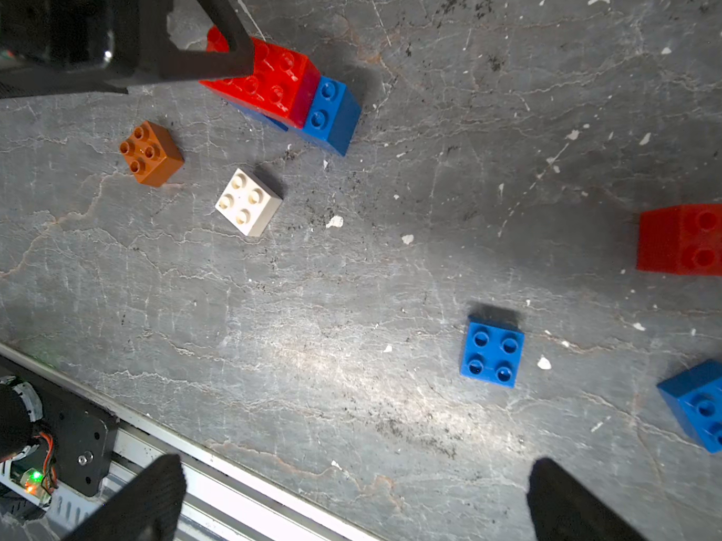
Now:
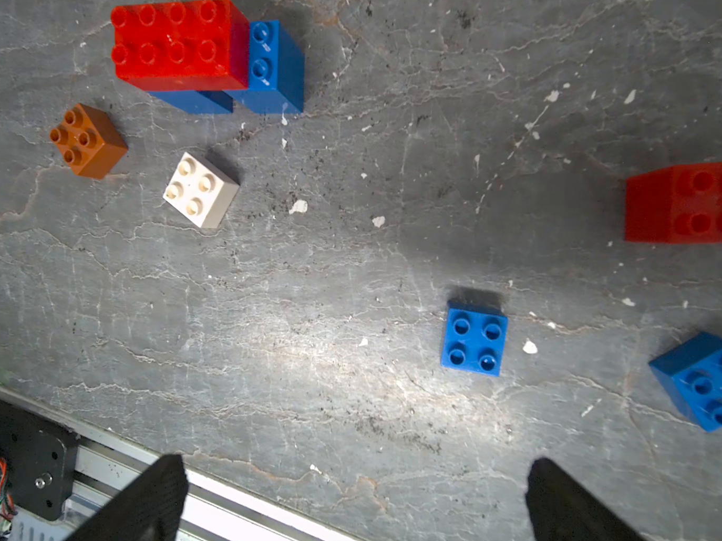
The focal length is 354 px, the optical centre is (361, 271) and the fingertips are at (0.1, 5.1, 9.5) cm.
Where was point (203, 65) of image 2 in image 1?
[269, 104]
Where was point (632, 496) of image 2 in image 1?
[638, 511]
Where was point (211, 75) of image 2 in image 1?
[273, 112]
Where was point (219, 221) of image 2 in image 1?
[262, 230]
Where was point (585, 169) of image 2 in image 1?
[601, 202]
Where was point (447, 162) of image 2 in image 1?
[473, 188]
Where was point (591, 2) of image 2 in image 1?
[611, 53]
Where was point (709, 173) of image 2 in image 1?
[714, 213]
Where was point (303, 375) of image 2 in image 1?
[330, 376]
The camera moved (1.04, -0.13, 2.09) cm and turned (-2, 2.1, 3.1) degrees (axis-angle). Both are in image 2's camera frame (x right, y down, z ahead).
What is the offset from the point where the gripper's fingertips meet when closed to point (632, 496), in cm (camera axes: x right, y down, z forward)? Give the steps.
Same point in image 1: (638, 511)
Lens distortion: small
Without the rotation = (638, 511) rotated by (2, -2.1, -3.1) degrees = (624, 473)
Disparity in y = 473 − 496 = -23 px
Pixels from centre = 473 − 271 = 202 px
Depth = (focal length × move down − pixels from centre × move ahead) ÷ disparity = (354 × (-0.13) − 202 × 2.09) ÷ (-23) = (-46.02 − 422.18) ÷ (-23) = -468.2 ÷ (-23) = 20.4 cm
Right of the camera ≈ 15.8 cm
Down from the camera ≈ 12.1 cm
Offset = (right, down, depth) − fingertips = (15.8, 12.1, 20.4) − (0.1, 5.1, 9.5) = (15.7, 7.0, 10.9) cm
Between the fingers? no
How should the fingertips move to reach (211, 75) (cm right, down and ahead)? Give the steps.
Same point in image 1: (273, 112)
Lens distortion: small
Without the rotation = (273, 112) rotated by (2, -2.1, -3.1) degrees = (248, 101)
Disparity in x = 248 − 211 = 37 px
Pixels from centre = 248 − 361 = -113 px
Depth = (focal length × move right − pixels from centre × move ahead) ÷ disparity = (354 × 1.04 − (-113) × 2.09) ÷ 37 = (368.16 − (-236.17)) ÷ 37 = 604.33 ÷ 37 = 16.3 cm
Right of the camera ≈ -6.9 cm
Down from the camera ≈ -8.4 cm
Offset = (right, down, depth) − fingertips = (-6.9, -8.4, 16.3) − (0.1, 5.1, 9.5) = (-7.0, -13.5, 6.8) cm
Between the fingers? no
